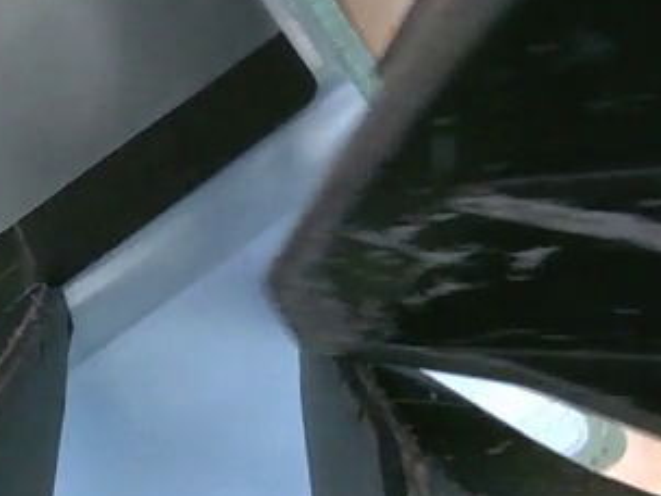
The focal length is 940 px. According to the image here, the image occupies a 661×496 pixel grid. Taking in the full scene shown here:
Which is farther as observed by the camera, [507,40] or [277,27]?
[277,27]

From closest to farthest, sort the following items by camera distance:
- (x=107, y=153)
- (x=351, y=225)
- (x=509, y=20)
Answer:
(x=509, y=20)
(x=351, y=225)
(x=107, y=153)

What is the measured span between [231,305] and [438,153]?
7.8 centimetres

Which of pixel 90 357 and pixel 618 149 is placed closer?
pixel 618 149

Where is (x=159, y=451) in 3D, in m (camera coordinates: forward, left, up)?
(0.158, 0.029, -0.034)

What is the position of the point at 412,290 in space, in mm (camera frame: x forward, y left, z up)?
(99, -8, -4)

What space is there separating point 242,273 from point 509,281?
0.229ft

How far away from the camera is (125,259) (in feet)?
0.492

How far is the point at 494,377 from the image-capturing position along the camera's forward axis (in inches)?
3.98

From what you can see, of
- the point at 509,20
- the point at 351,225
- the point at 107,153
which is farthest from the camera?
the point at 107,153

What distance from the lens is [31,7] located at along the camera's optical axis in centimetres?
14.2

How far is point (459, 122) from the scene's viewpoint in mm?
79

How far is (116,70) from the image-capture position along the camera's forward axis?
0.147 meters

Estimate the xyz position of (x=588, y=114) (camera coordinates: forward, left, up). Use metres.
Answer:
(0.074, -0.019, 0.010)

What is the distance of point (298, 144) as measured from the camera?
15.4 centimetres

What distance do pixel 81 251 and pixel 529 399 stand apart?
3.13 inches

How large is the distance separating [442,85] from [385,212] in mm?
18

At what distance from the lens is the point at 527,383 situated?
0.321 ft

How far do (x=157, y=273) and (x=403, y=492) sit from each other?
0.261ft

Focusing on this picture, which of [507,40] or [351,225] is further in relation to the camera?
[351,225]

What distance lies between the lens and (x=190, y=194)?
15.2 cm

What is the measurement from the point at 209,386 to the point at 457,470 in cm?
8.4

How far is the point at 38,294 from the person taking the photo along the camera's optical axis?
5.01 inches
